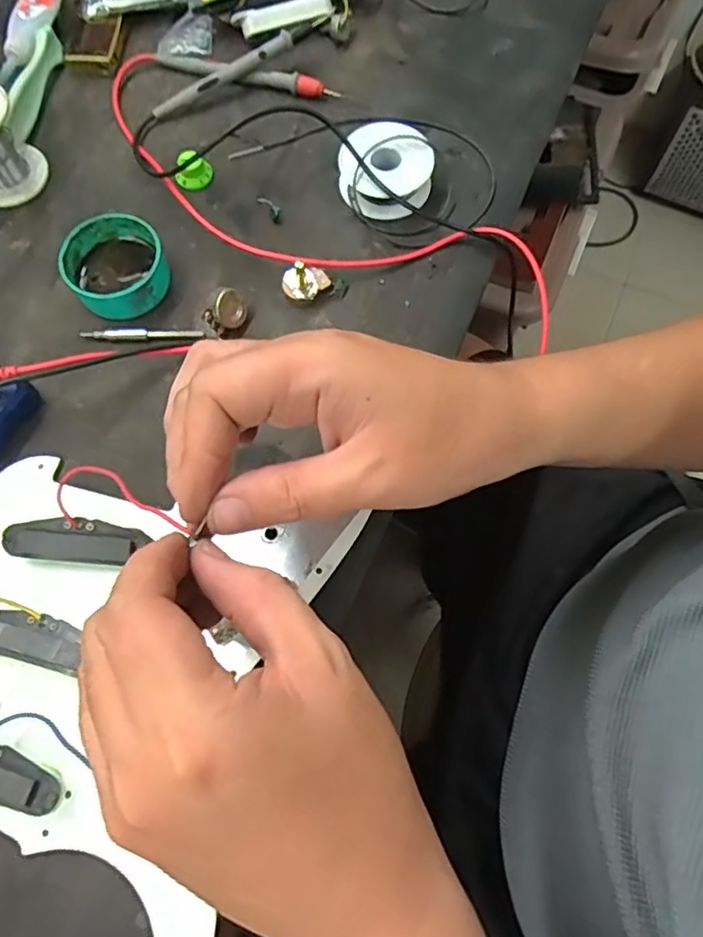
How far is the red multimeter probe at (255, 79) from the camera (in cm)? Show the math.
Edge pixels: (155, 55), (339, 93)
Physical size ≈ 13.7 cm
Size in the image = √((339 - 155)² + (93 - 55)²) = 188 px
Focal length ≈ 600 px
Distance = focal length × physical size / size in the image = 600 × 13.7 / 188 = 43.7 cm
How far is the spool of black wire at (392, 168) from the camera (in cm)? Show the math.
Edge pixels: (386, 121), (386, 222)
Physical size ≈ 6.7 cm
Size in the image = 222 - 121 = 101 px
Distance = focal length × physical size / size in the image = 600 × 6.7 / 101 = 39.8 cm
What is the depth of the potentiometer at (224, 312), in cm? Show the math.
Edge pixels: (224, 287), (224, 337)
Physical size ≈ 3.0 cm
Size in the image = 337 - 287 = 50 px
Distance = focal length × physical size / size in the image = 600 × 3.0 / 50 = 36.0 cm
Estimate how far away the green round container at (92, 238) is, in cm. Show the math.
Edge pixels: (57, 267), (170, 267)
Physical size ≈ 7.1 cm
Size in the image = 170 - 57 = 113 px
Distance = focal length × physical size / size in the image = 600 × 7.1 / 113 = 37.7 cm
